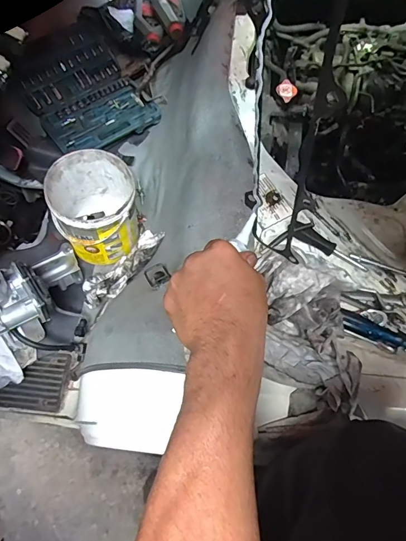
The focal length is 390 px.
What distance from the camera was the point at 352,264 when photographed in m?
0.660

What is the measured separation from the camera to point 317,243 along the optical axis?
65.8 centimetres

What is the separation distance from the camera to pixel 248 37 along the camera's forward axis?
84.1 cm

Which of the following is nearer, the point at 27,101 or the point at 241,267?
the point at 241,267

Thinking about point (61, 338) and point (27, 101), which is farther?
point (27, 101)

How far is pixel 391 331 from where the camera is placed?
1.920ft

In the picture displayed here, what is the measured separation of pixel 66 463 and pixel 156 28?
56.89 inches

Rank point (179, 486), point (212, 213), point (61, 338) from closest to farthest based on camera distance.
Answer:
point (179, 486) → point (212, 213) → point (61, 338)

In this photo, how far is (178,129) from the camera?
0.834 metres

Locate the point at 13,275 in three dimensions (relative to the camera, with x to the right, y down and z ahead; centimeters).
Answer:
(-34.7, 0.9, 71.1)

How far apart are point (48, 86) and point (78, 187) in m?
0.371

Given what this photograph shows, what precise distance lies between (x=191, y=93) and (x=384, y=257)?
21.14 inches

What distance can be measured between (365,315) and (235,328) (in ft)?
1.244

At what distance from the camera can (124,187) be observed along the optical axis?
89.0 cm

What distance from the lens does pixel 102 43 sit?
110.4cm

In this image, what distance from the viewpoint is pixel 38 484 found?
1237 mm

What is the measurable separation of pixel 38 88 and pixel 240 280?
998 mm

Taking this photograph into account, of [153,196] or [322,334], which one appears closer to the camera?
[322,334]

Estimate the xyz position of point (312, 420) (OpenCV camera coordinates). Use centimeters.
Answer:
(14.1, 19.3, 50.2)

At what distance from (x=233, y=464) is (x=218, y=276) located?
0.451ft

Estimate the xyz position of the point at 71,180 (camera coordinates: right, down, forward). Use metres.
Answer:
(-0.291, -0.197, 0.858)

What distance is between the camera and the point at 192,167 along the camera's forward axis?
768 mm

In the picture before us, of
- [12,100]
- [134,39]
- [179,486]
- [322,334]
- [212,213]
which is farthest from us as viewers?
[134,39]
